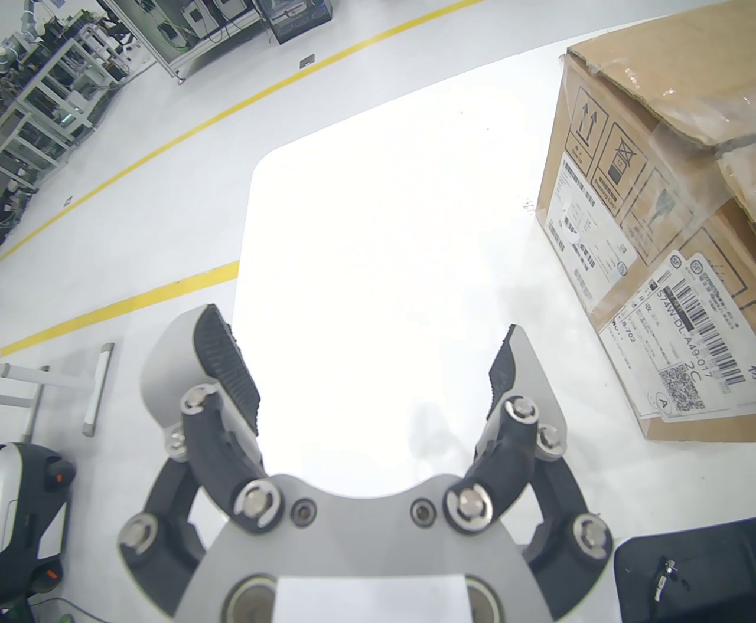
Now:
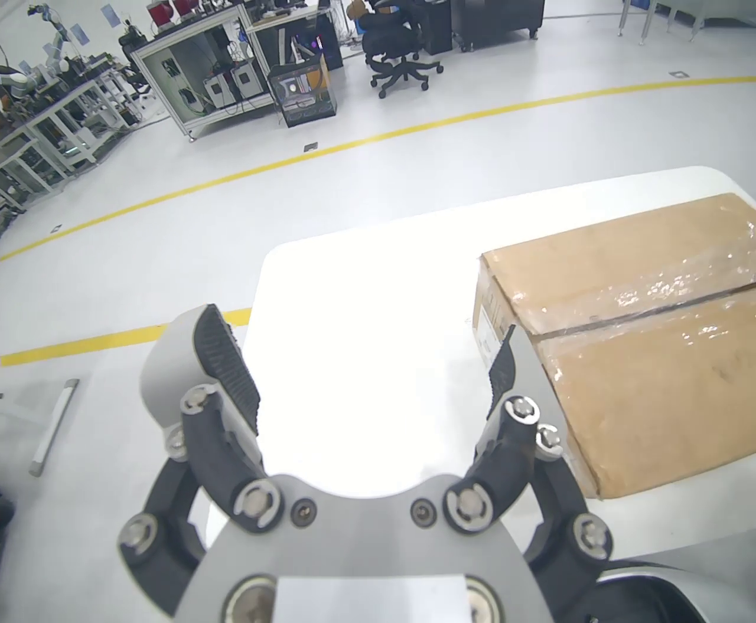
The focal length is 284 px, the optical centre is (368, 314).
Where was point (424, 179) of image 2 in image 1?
[445, 75]
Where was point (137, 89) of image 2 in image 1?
[120, 41]
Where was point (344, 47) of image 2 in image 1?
out of view
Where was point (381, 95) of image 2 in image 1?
out of view
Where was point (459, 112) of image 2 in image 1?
out of view
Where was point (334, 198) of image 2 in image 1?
[340, 116]
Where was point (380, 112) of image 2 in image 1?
[383, 6]
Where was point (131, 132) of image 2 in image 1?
[121, 87]
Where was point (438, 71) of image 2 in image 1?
out of view
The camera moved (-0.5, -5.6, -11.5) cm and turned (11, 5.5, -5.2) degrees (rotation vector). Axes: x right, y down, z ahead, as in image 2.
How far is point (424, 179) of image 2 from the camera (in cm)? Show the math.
Match in image 1: (445, 75)
Lens distortion: too large to triangulate
Estimated depth ≈ 170.8 cm
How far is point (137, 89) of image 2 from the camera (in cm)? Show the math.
Match in image 1: (120, 41)
Lens distortion: too large to triangulate
Estimated depth ≈ 425.3 cm
